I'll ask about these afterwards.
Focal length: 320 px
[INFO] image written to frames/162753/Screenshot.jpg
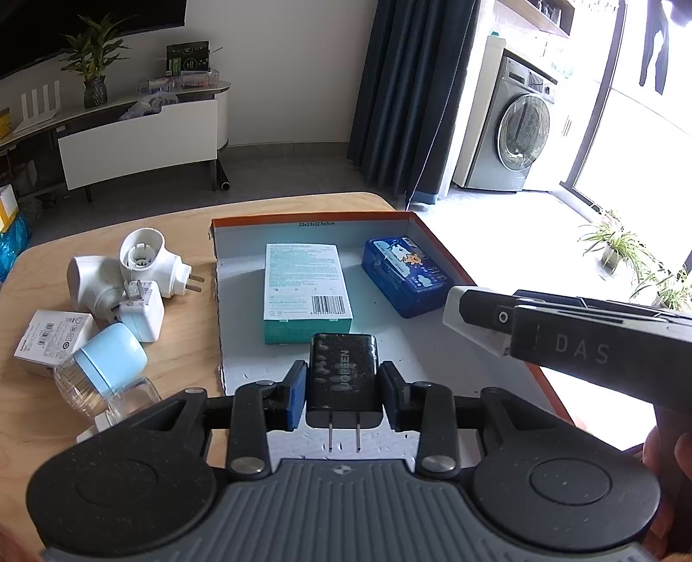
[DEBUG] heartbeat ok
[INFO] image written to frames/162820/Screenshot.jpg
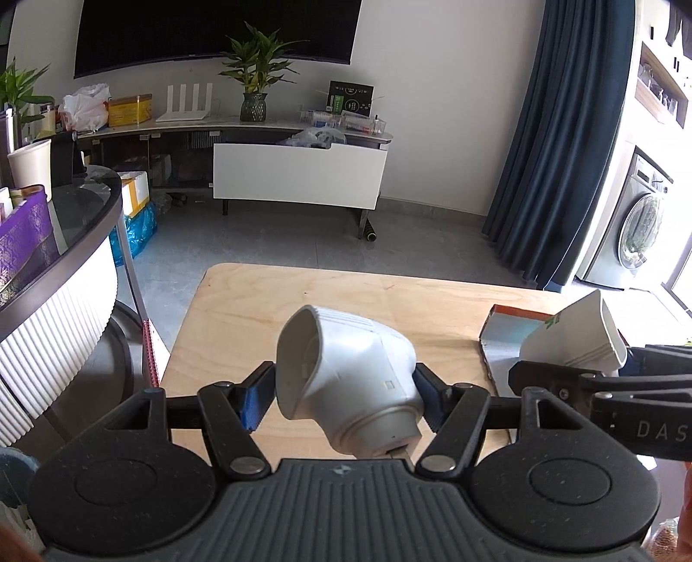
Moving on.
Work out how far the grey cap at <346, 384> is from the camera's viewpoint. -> Close to 11.2 centimetres.
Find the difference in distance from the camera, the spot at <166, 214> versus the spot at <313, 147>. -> It's 26.8 centimetres farther away.
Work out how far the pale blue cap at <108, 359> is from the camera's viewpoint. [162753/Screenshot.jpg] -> Close to 17.1 centimetres.
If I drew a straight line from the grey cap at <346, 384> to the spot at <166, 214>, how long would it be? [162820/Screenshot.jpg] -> I get 140.7 centimetres.
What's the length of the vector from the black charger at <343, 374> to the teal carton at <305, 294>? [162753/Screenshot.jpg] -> It's about 12.4 centimetres.
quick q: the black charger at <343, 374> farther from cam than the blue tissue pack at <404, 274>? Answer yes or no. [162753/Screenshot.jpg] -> no
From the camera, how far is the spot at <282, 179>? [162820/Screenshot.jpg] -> Somewhere near 100.6 centimetres.
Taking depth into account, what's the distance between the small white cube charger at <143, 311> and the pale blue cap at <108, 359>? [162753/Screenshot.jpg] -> About 4.8 centimetres apart.
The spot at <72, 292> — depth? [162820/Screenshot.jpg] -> Somewhere near 32.9 centimetres.
